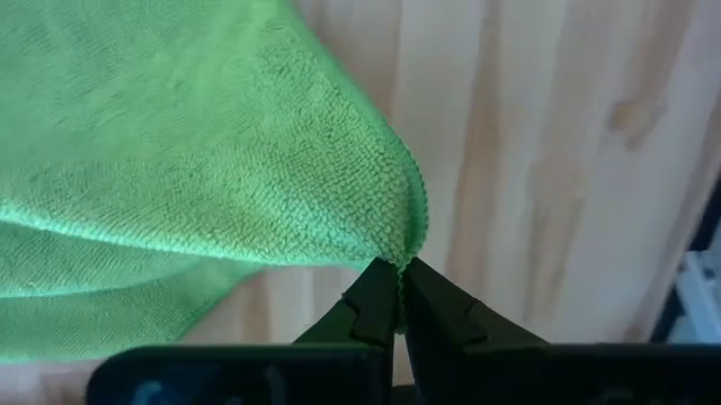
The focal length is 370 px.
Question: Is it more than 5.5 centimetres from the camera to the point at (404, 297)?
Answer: Yes.

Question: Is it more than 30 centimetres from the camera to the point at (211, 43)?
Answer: No.

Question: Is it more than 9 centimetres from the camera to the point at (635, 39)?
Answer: Yes.

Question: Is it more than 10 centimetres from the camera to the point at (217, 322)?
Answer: Yes.

